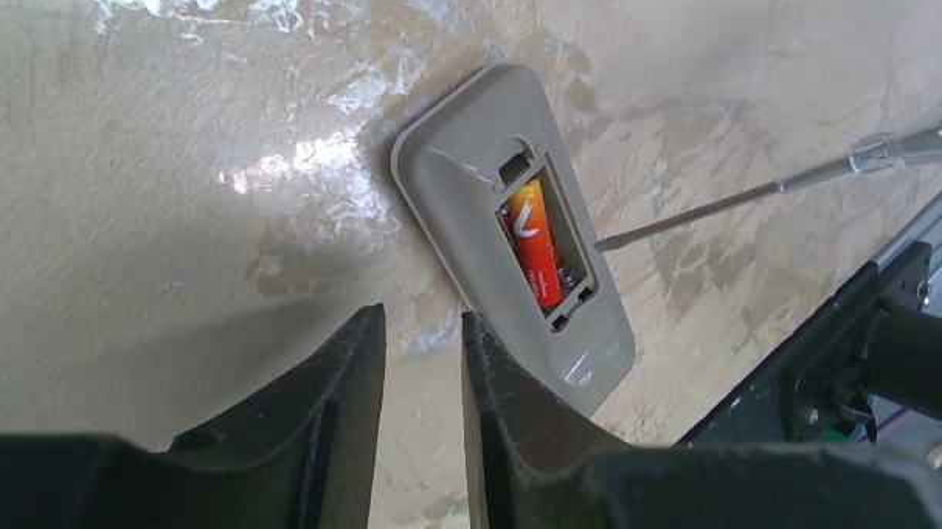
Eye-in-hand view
### Is the arm lined up on the screwdriver at column 877, row 152, give or take 5 cm? Reply YES or NO.
NO

